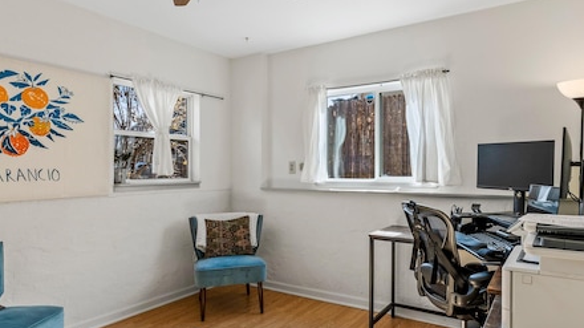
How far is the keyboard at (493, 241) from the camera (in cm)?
211.6
